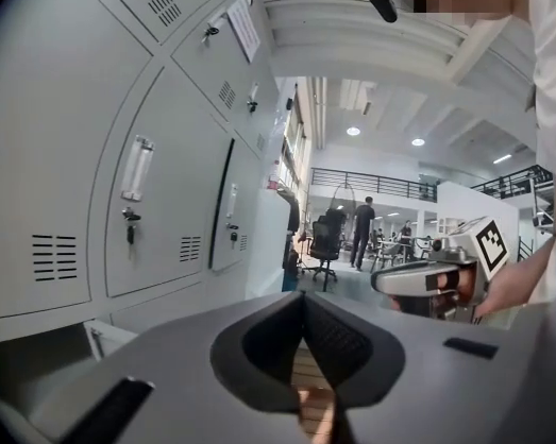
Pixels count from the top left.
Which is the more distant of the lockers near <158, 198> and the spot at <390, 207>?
Given the lockers near <158, 198> and the spot at <390, 207>, the farther one from the lens is the spot at <390, 207>.
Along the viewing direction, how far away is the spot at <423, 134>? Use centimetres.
The spot at <423, 134> lies at roughly 343.5 centimetres from the camera.
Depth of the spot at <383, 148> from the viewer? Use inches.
Seen from the camera, the spot at <383, 148> lies at a depth of 175.5 inches.
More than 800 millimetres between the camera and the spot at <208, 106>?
Nope.
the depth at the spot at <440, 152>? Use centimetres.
Looking through the camera, the spot at <440, 152> is about 362.6 centimetres away.
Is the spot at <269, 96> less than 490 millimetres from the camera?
Nope.
